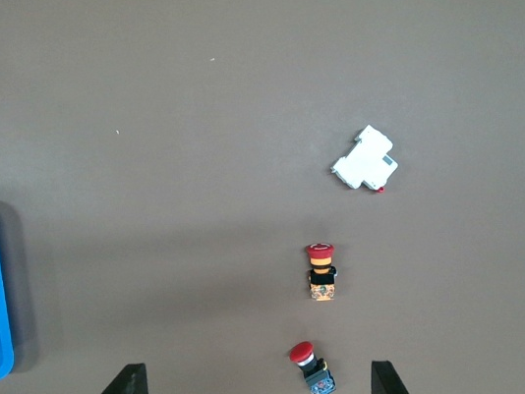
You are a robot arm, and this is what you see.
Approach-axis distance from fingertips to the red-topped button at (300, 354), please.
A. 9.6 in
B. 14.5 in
B
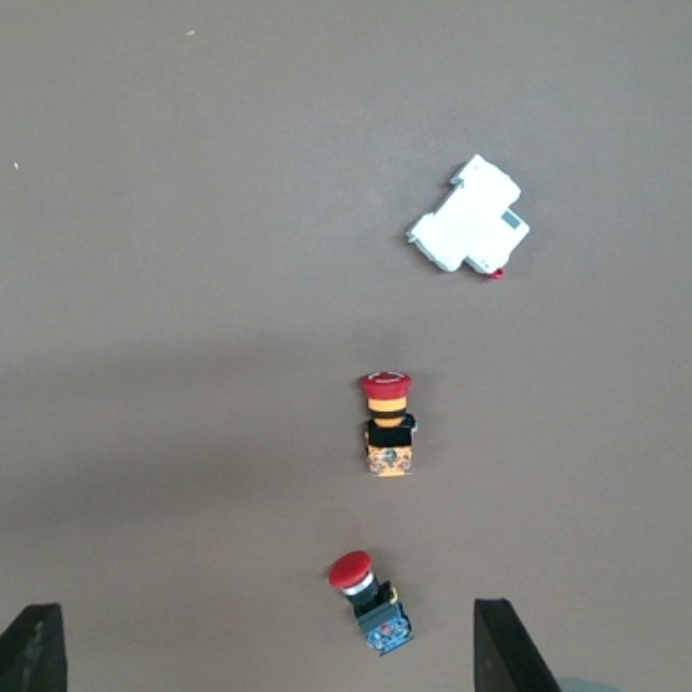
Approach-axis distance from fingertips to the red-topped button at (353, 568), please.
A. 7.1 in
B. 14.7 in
B
